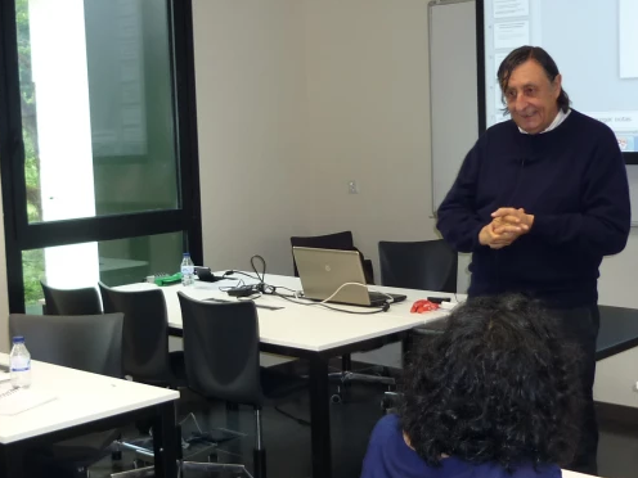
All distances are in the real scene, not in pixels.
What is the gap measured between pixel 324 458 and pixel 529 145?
140 centimetres

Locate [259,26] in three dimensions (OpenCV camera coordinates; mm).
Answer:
(-399, -1418, 6348)

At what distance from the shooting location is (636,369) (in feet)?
17.1

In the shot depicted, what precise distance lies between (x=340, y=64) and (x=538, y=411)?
522 cm

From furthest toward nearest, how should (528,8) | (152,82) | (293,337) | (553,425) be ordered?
(152,82) > (528,8) > (293,337) > (553,425)

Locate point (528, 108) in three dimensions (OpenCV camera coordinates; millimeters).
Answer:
(705, -441, 3258)

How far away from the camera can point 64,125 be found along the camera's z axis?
17.7 ft

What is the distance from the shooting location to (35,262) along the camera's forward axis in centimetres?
525

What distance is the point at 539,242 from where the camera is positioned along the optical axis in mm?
3297

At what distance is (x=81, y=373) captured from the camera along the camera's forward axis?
11.1 feet

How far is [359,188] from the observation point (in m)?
6.42

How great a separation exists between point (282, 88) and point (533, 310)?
5.14 metres

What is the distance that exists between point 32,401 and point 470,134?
3495mm

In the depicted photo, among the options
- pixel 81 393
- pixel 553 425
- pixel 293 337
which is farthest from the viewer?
pixel 293 337

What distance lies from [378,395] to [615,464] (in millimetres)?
1700

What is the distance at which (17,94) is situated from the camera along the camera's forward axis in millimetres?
5033

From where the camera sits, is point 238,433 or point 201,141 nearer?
point 238,433

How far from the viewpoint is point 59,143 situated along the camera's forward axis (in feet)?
17.6

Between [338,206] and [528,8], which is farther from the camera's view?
[338,206]

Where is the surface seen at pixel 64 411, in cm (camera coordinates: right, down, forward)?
(-77, 52, 287)

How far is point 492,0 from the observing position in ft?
16.9

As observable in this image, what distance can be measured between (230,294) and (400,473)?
10.6ft

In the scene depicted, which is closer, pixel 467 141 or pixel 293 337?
pixel 293 337
